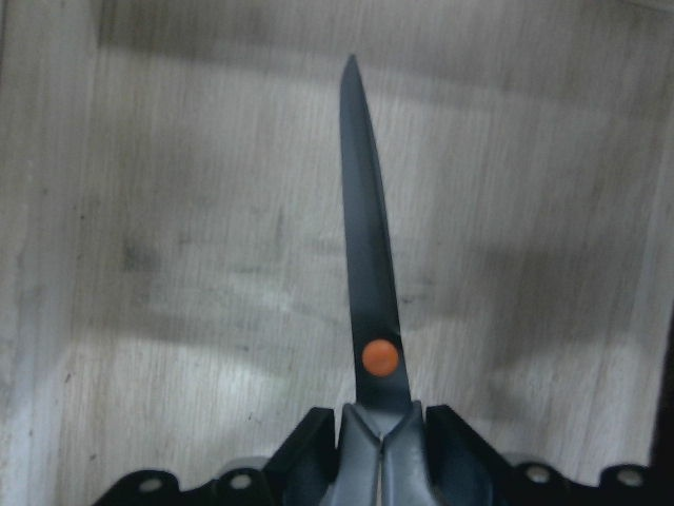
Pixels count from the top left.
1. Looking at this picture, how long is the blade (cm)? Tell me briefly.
Maybe 11.1 cm.
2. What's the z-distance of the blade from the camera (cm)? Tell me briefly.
14.1 cm, roughly.
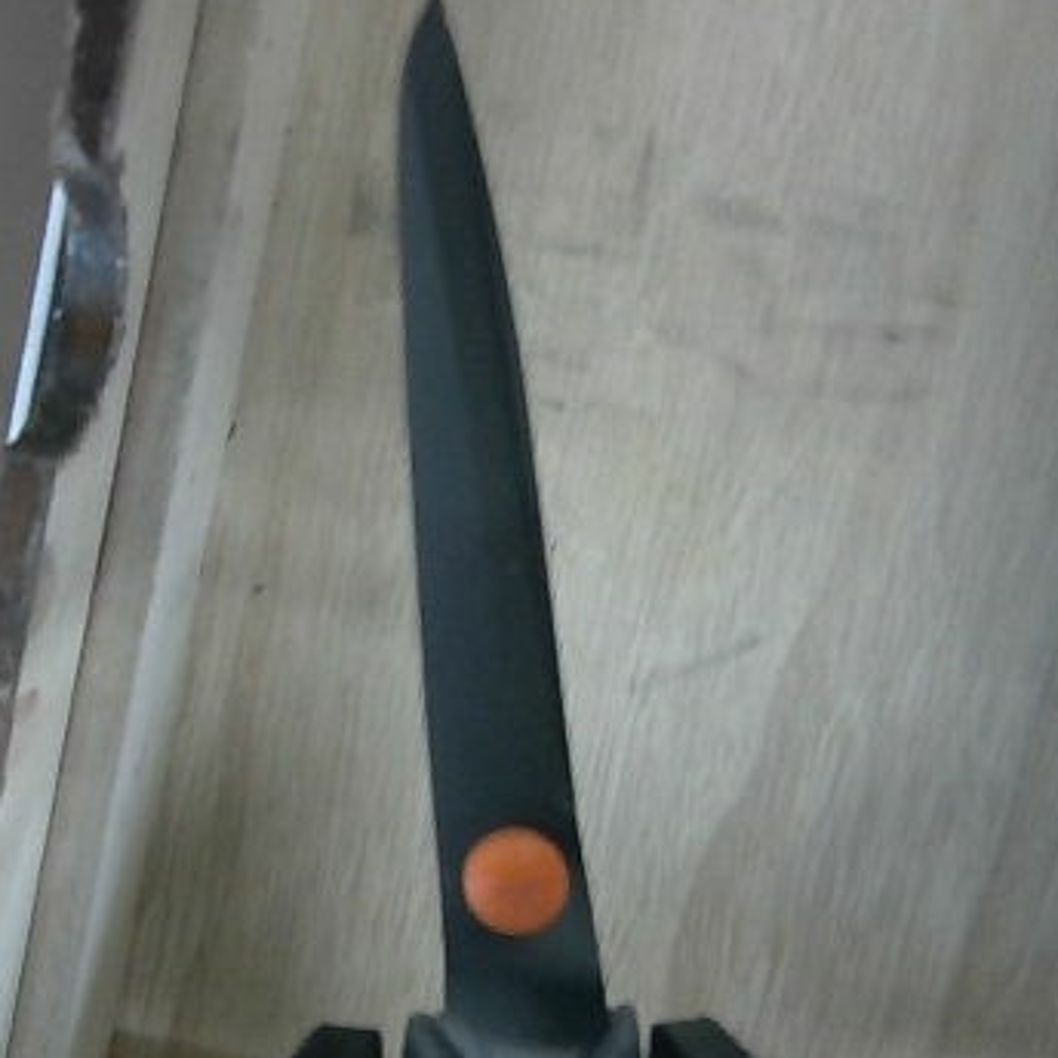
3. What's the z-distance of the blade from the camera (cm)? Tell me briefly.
14.2 cm, roughly.
